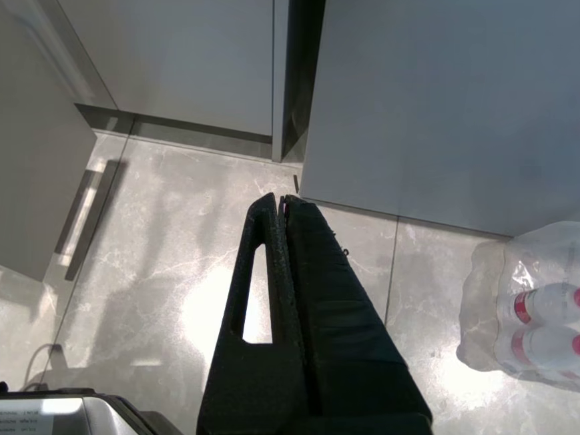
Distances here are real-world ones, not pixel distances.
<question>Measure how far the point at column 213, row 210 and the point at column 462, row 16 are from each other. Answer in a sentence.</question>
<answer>The 3D distance between the point at column 213, row 210 and the point at column 462, row 16 comes to 21.7 inches.</answer>
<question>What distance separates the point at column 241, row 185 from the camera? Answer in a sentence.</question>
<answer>In this image, the depth of the point at column 241, row 185 is roughly 33.6 inches.</answer>
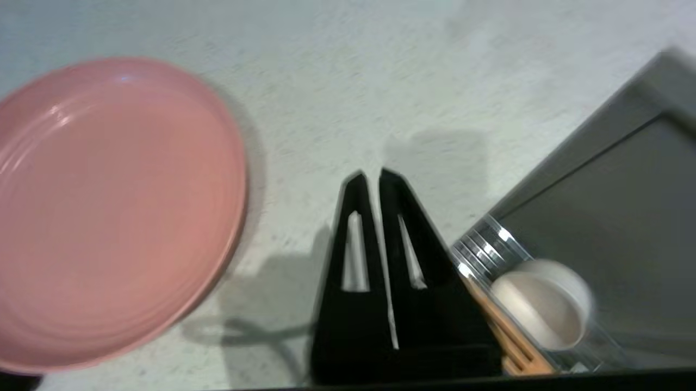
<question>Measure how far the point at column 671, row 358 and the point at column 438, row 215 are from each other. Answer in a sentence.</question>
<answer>The 3D distance between the point at column 671, row 358 and the point at column 438, row 215 comes to 21.8 inches.</answer>
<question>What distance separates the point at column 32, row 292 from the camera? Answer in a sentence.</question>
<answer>In this image, the depth of the point at column 32, row 292 is roughly 9.1 inches.</answer>
